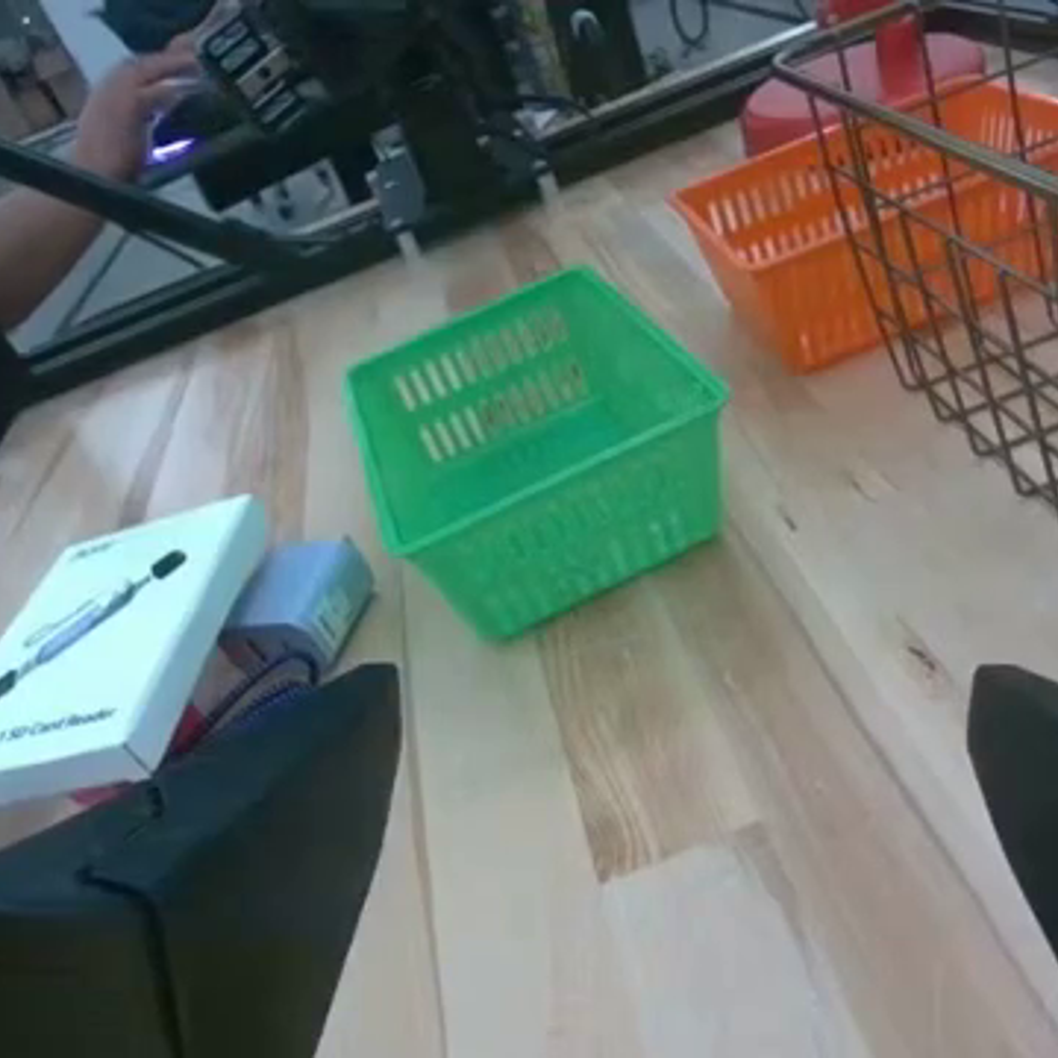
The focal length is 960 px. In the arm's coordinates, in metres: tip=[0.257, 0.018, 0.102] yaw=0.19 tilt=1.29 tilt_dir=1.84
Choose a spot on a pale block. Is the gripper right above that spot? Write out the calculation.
Pale block: pixel (307, 598)
Going straight down, the gripper lands: below the picture
Gap right in the picture: about -0.146 m
Gap up in the picture: about 0.174 m
Picture right, in the arm's axes = (cos(yaw), sin(yaw)) = (cos(0.19), sin(0.19)) = (0.982, 0.189)
Picture up, in the arm's axes = (-sin(yaw), cos(yaw)) = (-0.189, 0.982)
Move = gap right * picture right + gap up * picture up = -0.146 * (0.982, 0.189) + 0.174 * (-0.189, 0.982) = (-0.176, 0.143) m
Target = tip + move = (0.257, 0.018) + (-0.176, 0.143) = (0.081, 0.161) m
Distance to move = sqrt((-0.176)^2 + 0.143^2) = 0.227 m
Lined up (within 0.02 m)? 0.227 >= 0.02, so no
